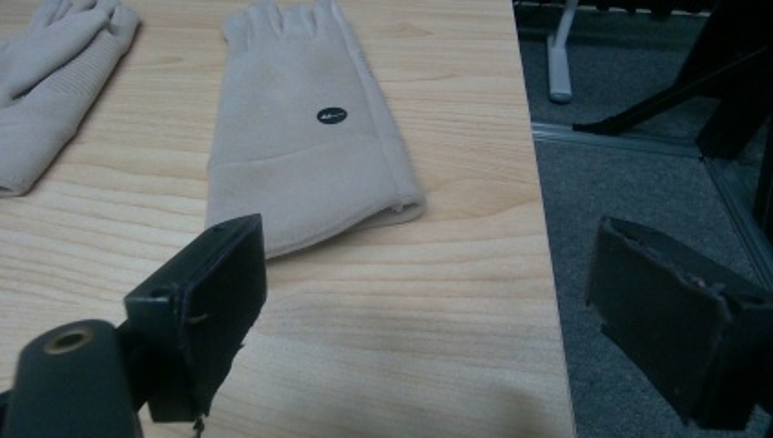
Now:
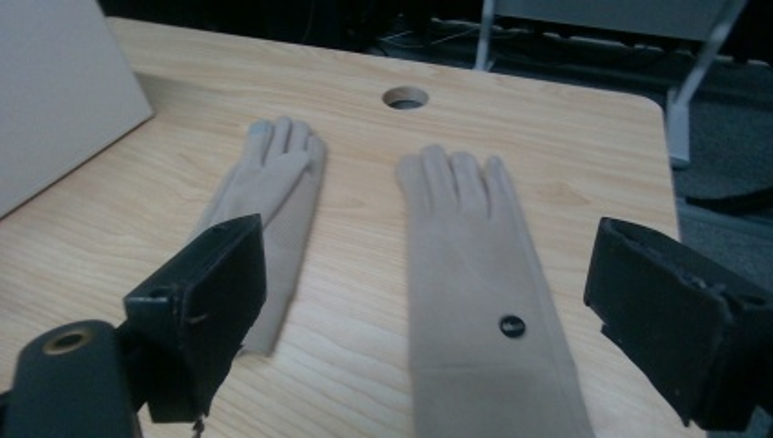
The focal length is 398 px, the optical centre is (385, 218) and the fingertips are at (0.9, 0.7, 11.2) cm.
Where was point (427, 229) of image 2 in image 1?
[244, 57]
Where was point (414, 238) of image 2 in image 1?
[230, 68]
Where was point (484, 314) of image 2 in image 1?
[301, 111]
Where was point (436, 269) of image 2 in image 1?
[250, 85]
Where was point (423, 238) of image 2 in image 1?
[239, 65]
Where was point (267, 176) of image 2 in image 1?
[50, 32]
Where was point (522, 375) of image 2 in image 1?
[337, 149]
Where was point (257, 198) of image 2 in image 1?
[34, 53]
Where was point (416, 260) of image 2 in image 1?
[229, 84]
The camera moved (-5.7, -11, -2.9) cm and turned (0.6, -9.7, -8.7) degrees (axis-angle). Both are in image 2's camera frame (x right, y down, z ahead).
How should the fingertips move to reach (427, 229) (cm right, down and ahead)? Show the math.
Same point in image 1: (244, 57)
Lens distortion: small
Without the rotation = (244, 57) rotated by (-0.6, 9.7, 8.7) degrees = (340, 54)
Parallax in y = 54 − 229 = -175 px
Pixels from centre = 54 − 218 = -164 px
Depth = (focal length × move down − pixels from centre × move ahead) / parallax = (398 × (-11) − (-164) × (-2.9)) / (-175) = (-4378 − 475.6) / (-175) = -4853.6 / (-175) = 27.7 cm
Right of the camera = (x − centre x) × depth / focal length = (427 − 385) × 27.7 / 398 = 2.9 cm
Down from the camera = (y − centre y) × depth / focal length = (229 − 218) × 27.7 / 398 = 0.8 cm
From the fingertips = (right, down, depth) − fingertips = (2.9, 0.8, 27.7) − (0.9, 0.7, 11.2) = (2.0, 0.1, 16.5) cm
Would the fingertips close on that exact spot? no
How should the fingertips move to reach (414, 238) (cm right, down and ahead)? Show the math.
Same point in image 1: (230, 68)
Lens distortion: small
Without the rotation = (230, 68) rotated by (-0.6, 9.7, 8.7) degrees = (326, 64)
Parallax in y = 64 − 238 = -174 px
Pixels from centre = 64 − 218 = -154 px
Depth = (focal length × move down − pixels from centre × move ahead) / parallax = (398 × (-11) − (-154) × (-2.9)) / (-174) = (-4378 − 446.6) / (-174) = -4824.6 / (-174) = 27.7 cm
Right of the camera = (x − centre x) × depth / focal length = (414 − 385) × 27.7 / 398 = 2.0 cm
Down from the camera = (y − centre y) × depth / focal length = (238 − 218) × 27.7 / 398 = 1.4 cm
From the fingertips = (right, down, depth) − fingertips = (2.0, 1.4, 27.7) − (0.9, 0.7, 11.2) = (1.1, 0.7, 16.5) cm
Would the fingertips close on that exact spot? no
